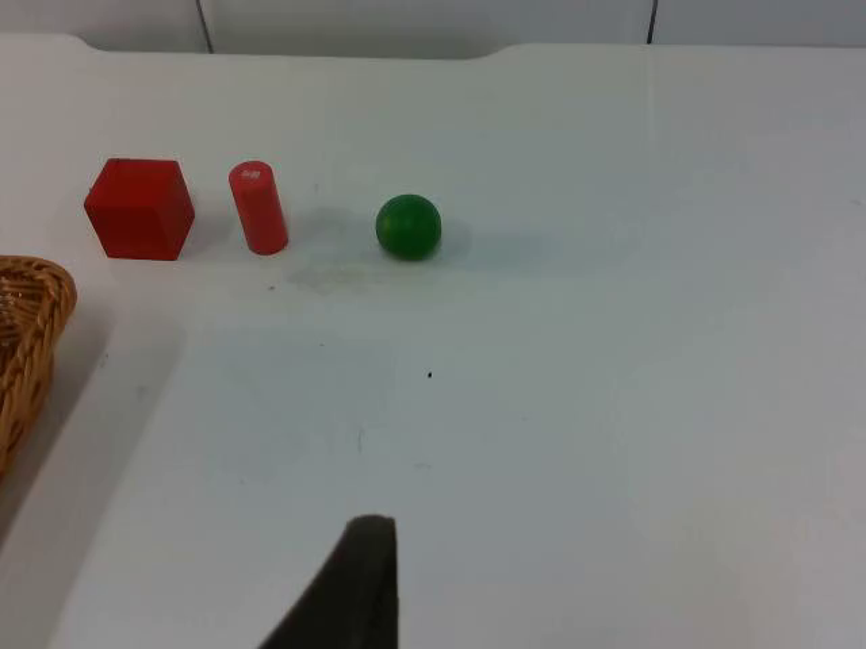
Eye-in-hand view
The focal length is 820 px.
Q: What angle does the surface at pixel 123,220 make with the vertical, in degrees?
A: 2°
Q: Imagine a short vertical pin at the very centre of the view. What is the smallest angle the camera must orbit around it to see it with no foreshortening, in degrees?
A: 48°
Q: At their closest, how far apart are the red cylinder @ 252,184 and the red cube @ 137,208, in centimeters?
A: 5 centimeters
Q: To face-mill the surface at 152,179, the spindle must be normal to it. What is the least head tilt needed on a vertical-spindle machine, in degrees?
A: 2°
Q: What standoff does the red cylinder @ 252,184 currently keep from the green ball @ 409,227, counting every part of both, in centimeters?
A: 6 centimeters
